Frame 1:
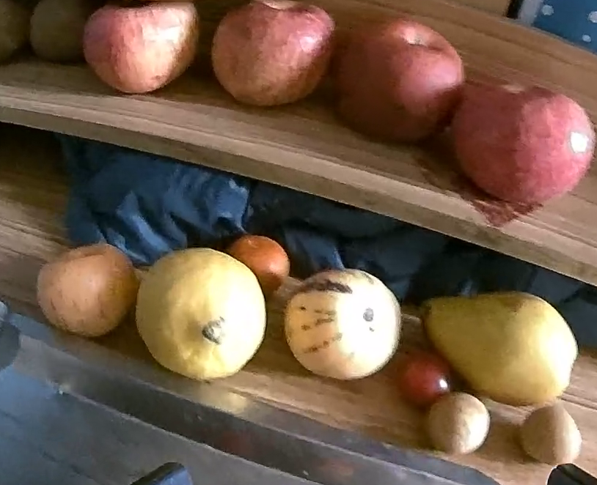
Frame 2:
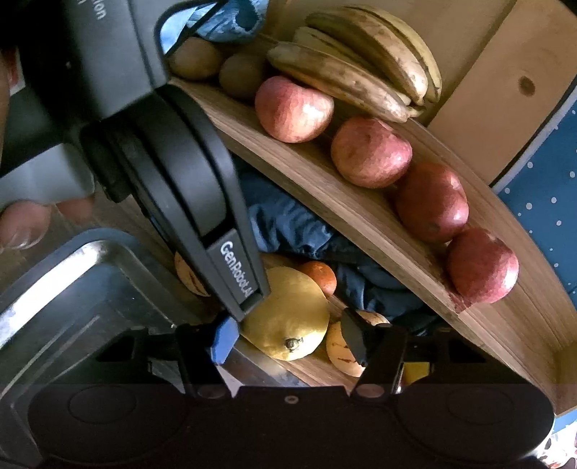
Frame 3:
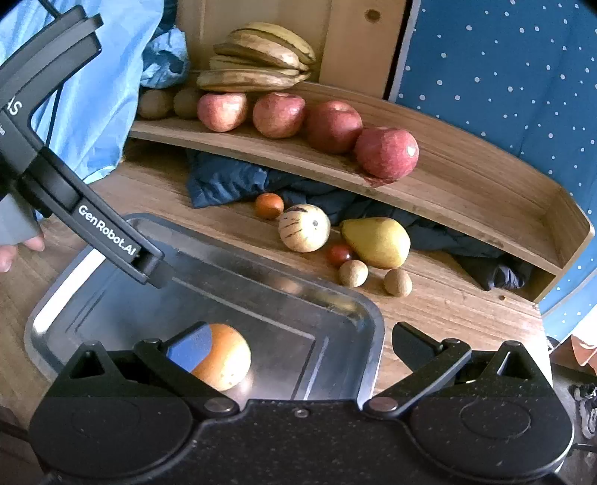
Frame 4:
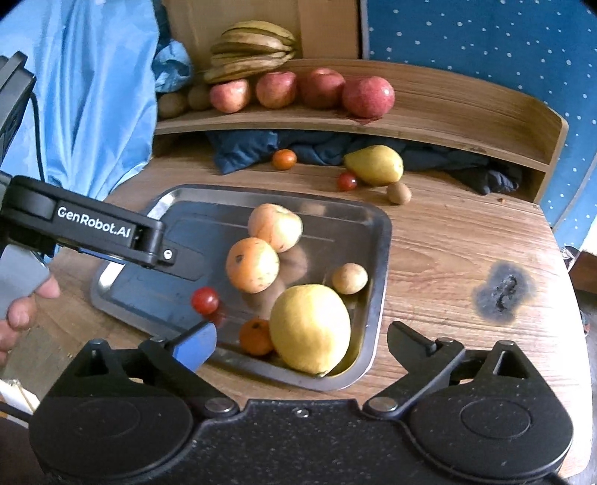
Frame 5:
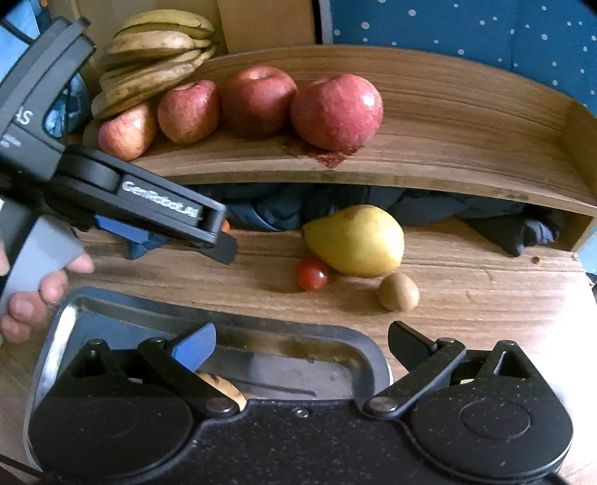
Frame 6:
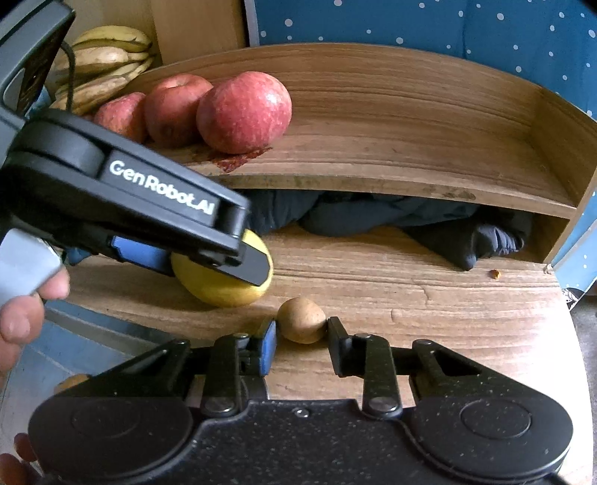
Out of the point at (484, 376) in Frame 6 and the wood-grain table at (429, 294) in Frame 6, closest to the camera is the point at (484, 376) in Frame 6.
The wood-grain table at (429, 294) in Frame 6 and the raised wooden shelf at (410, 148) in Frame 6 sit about 10.6 centimeters from each other.
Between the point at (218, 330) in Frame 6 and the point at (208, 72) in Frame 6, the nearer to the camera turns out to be the point at (218, 330) in Frame 6.
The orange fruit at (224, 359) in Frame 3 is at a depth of 16.5 centimeters.
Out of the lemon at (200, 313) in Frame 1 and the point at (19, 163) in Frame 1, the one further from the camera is the point at (19, 163) in Frame 1.
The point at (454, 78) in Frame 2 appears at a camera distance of 18.3 centimeters.
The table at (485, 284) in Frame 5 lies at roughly 19.5 centimeters from the camera.
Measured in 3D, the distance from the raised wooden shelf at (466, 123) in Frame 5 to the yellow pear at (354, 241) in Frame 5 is 18.6 centimeters.
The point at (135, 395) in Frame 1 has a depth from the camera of 21.9 centimeters.
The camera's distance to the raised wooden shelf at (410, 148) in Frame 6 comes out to 18.3 centimeters.
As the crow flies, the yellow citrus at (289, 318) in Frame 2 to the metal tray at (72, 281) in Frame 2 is 14.9 centimeters.
